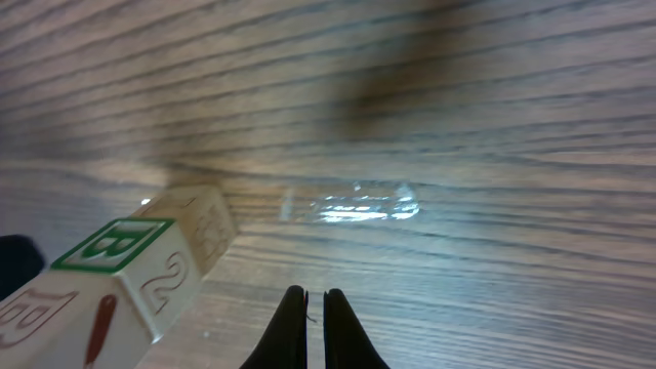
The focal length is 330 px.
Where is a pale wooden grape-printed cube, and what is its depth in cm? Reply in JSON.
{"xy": [135, 251], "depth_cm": 10.3}
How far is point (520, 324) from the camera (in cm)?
14.2
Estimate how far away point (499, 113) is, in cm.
10.4
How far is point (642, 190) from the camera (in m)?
0.105
